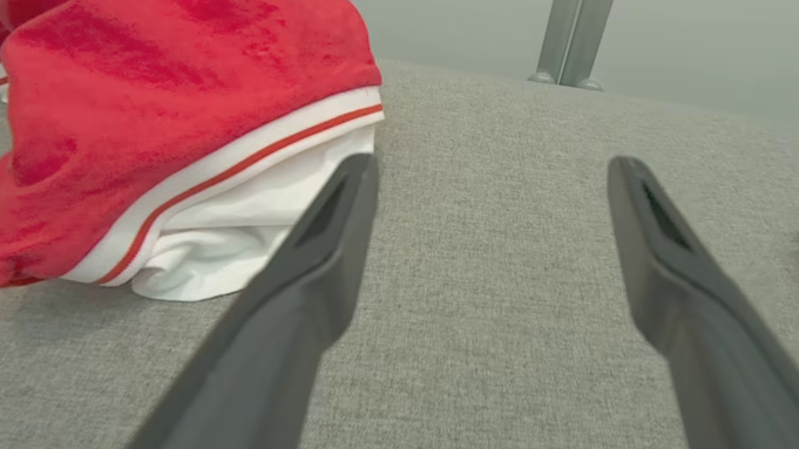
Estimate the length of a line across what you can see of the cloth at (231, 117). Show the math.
Physical size ≈ 14.3 cm
Edges: (10, 122), (382, 115)
Size in pixels = √((382 − 10)² + (122 − 115)²) = 372 px
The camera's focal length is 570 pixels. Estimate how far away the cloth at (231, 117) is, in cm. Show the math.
Distance = focal length × physical size ÷ size in pixels = 570 × 14.3 ÷ 372 = 21.9 cm
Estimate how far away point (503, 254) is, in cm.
26.7
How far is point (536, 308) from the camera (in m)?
0.244
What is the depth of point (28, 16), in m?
0.229
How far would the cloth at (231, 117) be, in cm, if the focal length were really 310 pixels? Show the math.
Distance = focal length × physical size ÷ size in pixels = 310 × 14.3 ÷ 372 = 11.9 cm
